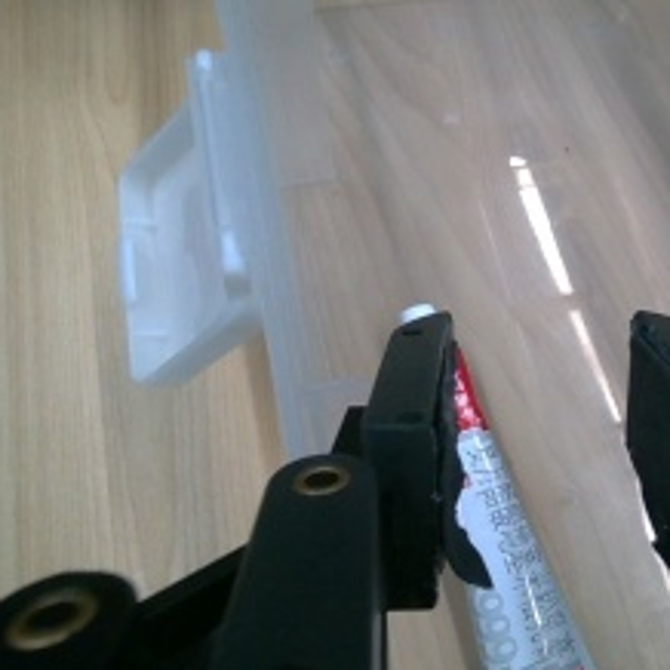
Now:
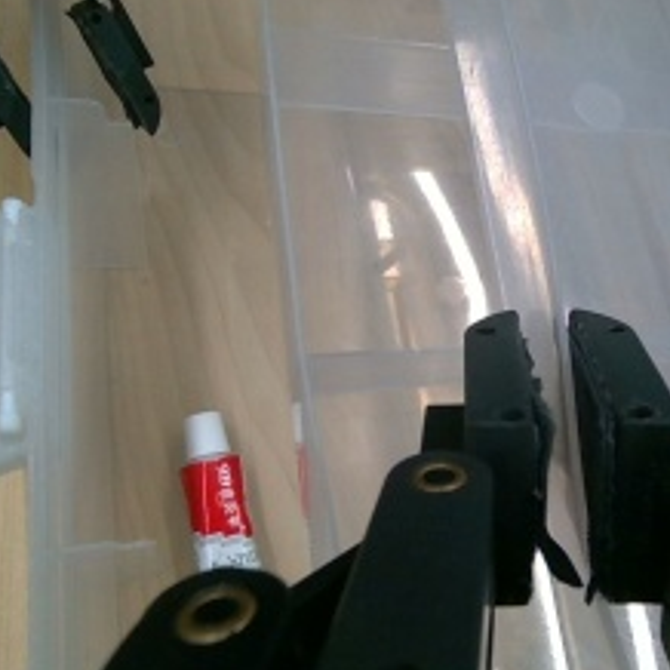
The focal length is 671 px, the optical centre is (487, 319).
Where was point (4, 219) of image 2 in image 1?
[198, 68]
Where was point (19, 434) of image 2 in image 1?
[246, 282]
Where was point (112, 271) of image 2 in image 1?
[303, 189]
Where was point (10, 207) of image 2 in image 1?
[202, 57]
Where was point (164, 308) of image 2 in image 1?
[358, 219]
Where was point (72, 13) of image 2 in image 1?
moved
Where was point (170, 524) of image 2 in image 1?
hidden
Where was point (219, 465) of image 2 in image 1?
hidden
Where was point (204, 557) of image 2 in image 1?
hidden
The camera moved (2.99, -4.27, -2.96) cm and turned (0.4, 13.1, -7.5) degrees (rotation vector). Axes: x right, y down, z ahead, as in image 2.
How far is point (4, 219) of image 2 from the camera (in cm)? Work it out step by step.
Match in image 1: (198, 68)
Lens distortion: small
Corrected for the turn = (198, 68) rotated by (-0.4, -13.1, 7.5) degrees = (36, -11)
Parallax in y = -11 - 219 = -230 px
Pixels from centre = -11 - 319 = -330 px
Depth = (focal length · move down - pixels from centre · move ahead) / parallax = (671 · (-4.27) - (-330) · (-2.96)) / (-230) = (-2865.17 - 976.8) / (-230) = -3841.97 / (-230) = 16.7 cm
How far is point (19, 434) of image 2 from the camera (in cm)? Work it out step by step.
Match in image 1: (246, 282)
Lens distortion: small
Corrected for the turn = (246, 282) rotated by (-0.4, -13.1, 7.5) degrees = (62, 237)
Parallax in y = 237 - 434 = -197 px
Pixels from centre = 237 - 319 = -82 px
Depth = (focal length · move down - pixels from centre · move ahead) / parallax = (671 · (-4.27) - (-82) · (-2.96)) / (-197) = (-2865.17 - 242.72) / (-197) = -3107.89 / (-197) = 15.8 cm
